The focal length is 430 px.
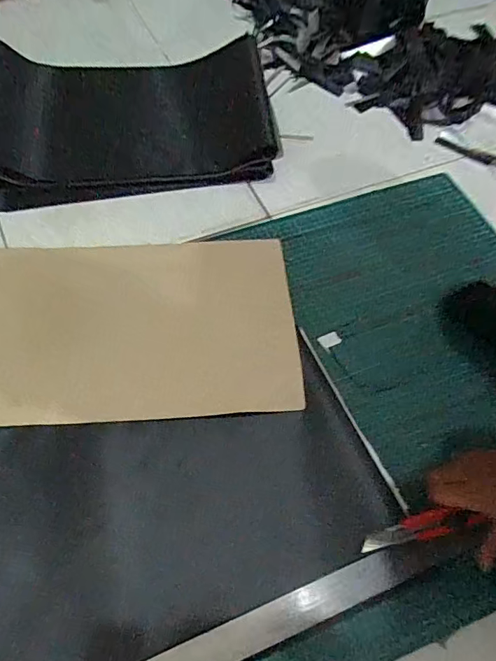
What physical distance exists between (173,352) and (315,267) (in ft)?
0.854

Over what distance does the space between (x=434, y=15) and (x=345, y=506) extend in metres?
1.082

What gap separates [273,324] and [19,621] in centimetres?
46.8

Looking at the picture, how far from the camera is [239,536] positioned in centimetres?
44.5

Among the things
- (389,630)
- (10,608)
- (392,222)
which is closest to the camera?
(10,608)

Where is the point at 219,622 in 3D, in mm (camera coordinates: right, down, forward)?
(-29, 302, 388)

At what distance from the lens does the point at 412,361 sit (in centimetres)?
60.5

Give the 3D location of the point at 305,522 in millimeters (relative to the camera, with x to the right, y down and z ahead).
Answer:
(65, 219, 456)

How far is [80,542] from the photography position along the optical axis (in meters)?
0.417

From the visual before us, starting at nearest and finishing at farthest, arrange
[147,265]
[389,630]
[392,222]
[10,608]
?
[10,608], [389,630], [147,265], [392,222]

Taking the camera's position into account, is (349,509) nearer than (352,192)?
Yes

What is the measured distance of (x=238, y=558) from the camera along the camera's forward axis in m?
0.430

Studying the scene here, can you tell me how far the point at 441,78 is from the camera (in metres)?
0.956

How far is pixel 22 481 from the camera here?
17.77 inches

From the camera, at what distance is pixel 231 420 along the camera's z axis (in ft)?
1.693

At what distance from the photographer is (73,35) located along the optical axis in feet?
3.953

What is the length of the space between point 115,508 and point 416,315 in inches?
19.35

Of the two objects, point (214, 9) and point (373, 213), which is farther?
point (214, 9)

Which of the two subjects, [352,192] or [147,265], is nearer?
[147,265]

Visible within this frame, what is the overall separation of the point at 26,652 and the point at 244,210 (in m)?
0.681

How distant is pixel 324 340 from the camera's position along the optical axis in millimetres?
617

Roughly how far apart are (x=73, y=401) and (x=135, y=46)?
1.044m

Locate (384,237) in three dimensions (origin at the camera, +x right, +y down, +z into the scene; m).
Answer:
(0.210, -0.131, 0.747)
